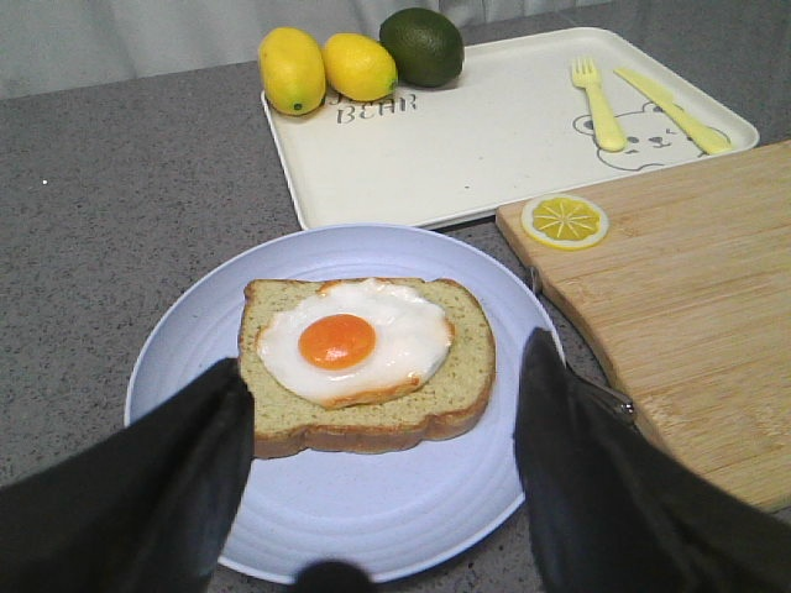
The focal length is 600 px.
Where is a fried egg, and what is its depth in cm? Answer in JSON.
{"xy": [363, 340], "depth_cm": 31.9}
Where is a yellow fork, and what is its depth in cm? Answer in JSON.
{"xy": [586, 77], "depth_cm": 58.8}
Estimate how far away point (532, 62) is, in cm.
63.1
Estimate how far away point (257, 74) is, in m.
0.65
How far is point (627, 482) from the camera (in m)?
0.08
